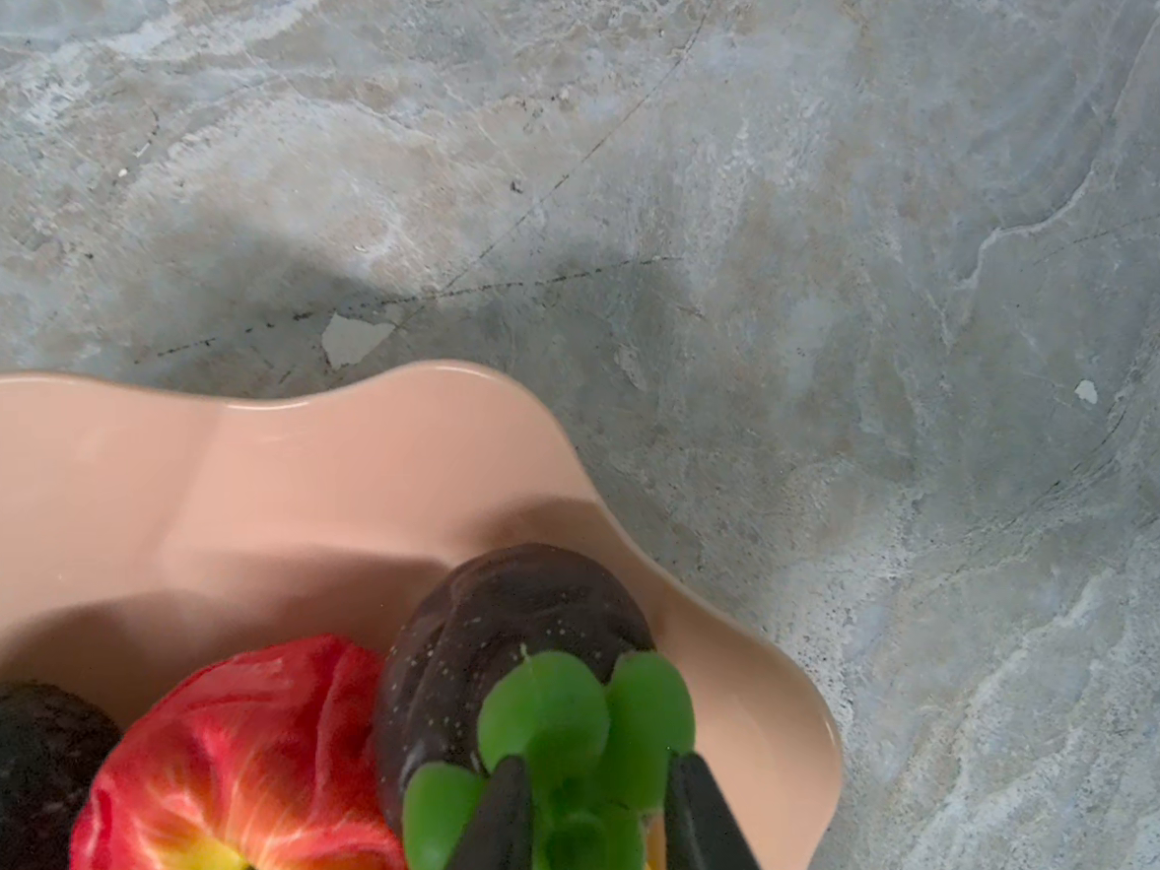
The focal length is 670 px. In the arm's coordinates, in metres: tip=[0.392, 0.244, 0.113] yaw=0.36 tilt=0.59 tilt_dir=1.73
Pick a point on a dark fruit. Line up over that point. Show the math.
Dark fruit: at (505, 616)
Where the gripper would land: (582, 765)
Gap right in the picture ≈ -0.012 m
Gap up in the picture ≈ 0.019 m
Picture right, in the arm's axes = (cos(yaw), sin(yaw)) = (cos(0.36), sin(0.36)) = (0.936, 0.352)
Picture up, in the arm's axes = (-sin(yaw), cos(yaw)) = (-0.352, 0.936)
Move = gap right · picture right + gap up · picture up = -0.012 · (0.936, 0.352) + 0.019 · (-0.352, 0.936) = (-0.018, 0.014) m
Goal = tip + move = (0.392, 0.244) + (-0.018, 0.014) = (0.374, 0.258) m
Distance to move = √((-0.018)² + 0.014²) = 0.023 m
Lined up already (within 0.02 m)? 0.023 ≥ 0.02, so no
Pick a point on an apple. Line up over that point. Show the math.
Apple: at (237, 803)
Where the gripper would land: (582, 765)
Gap right in the picture ≈ -0.059 m
Gap up in the picture ≈ -0.013 m
Picture right, in the arm's axes = (cos(yaw), sin(yaw)) = (cos(0.36), sin(0.36)) = (0.936, 0.352)
Picture up, in the arm's axes = (-sin(yaw), cos(yaw)) = (-0.352, 0.936)
Move = gap right · picture right + gap up · picture up = -0.059 · (0.936, 0.352) + (-0.013) · (-0.352, 0.936) = (-0.051, -0.033) m
Goal = tip + move = (0.392, 0.244) + (-0.051, -0.033) = (0.341, 0.211) m
Distance to move = √((-0.051)² + (-0.033)²) = 0.061 m
Lined up already (within 0.02 m)? 0.061 ≥ 0.02, so no
